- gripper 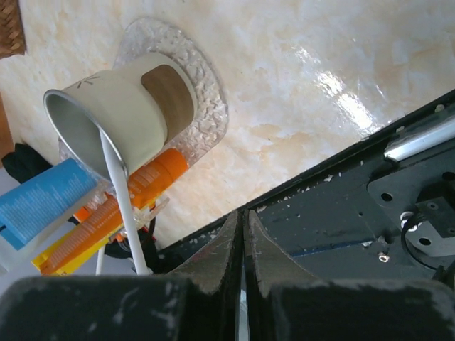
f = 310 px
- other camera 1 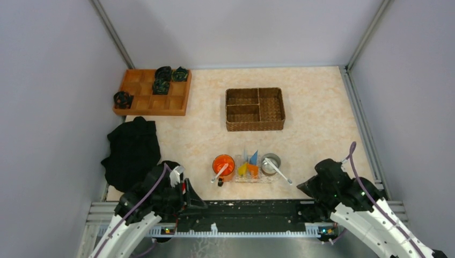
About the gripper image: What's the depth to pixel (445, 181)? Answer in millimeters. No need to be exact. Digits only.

160

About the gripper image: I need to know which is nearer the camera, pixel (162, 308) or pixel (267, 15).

pixel (162, 308)

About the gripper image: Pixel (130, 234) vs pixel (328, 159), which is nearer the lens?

pixel (130, 234)

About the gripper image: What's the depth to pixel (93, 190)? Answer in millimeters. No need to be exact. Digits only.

286

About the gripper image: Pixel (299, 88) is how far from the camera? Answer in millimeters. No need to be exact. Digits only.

192

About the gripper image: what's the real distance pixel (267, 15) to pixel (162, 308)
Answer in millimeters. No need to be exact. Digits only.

179

